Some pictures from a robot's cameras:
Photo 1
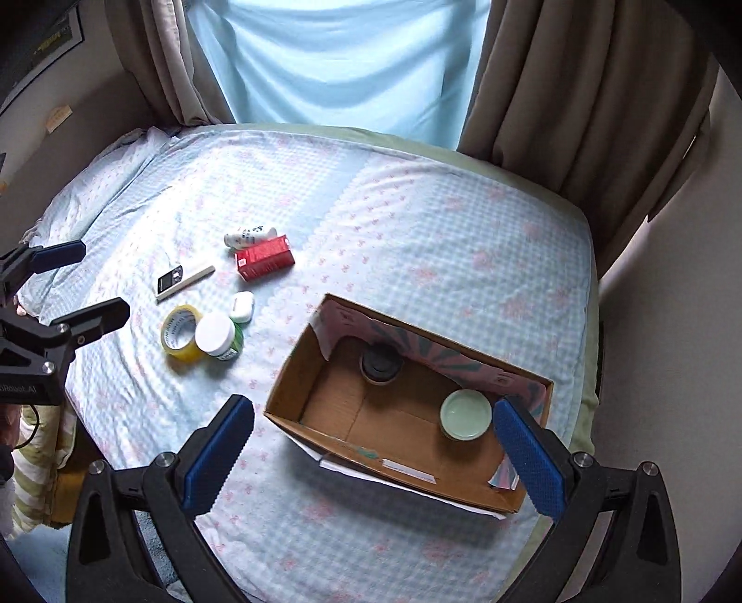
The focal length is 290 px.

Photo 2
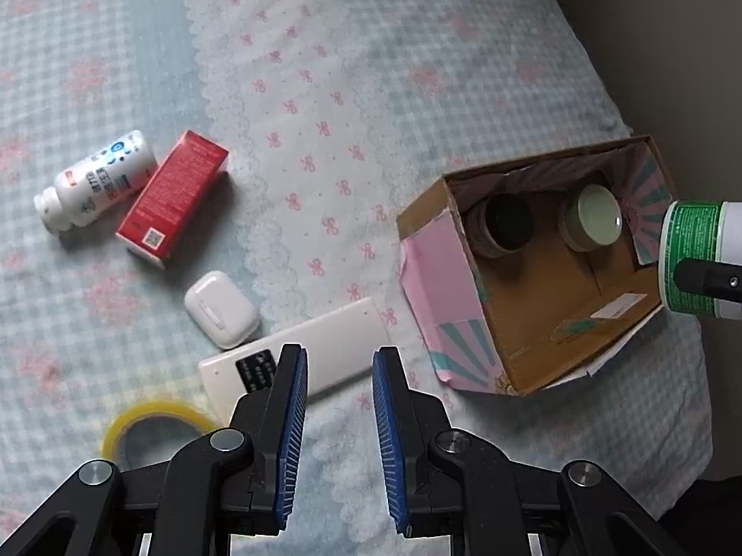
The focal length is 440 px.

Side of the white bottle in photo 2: left.
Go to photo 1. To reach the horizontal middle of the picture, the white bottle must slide right.
